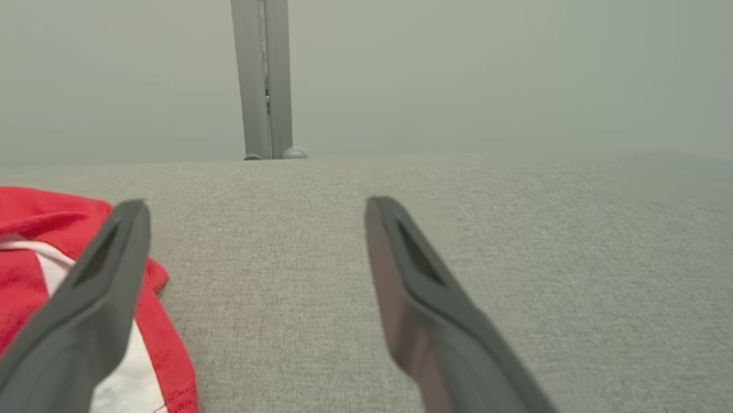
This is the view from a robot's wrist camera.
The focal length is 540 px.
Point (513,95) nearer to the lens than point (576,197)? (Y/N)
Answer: N
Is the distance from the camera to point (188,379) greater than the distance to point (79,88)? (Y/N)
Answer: N
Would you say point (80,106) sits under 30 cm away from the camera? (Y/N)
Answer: N
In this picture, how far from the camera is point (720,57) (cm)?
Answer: The camera is 62.5 cm from point (720,57).
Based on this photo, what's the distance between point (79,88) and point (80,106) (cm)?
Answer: approx 2.3 cm
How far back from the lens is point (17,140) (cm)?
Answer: 63.1 cm or so.
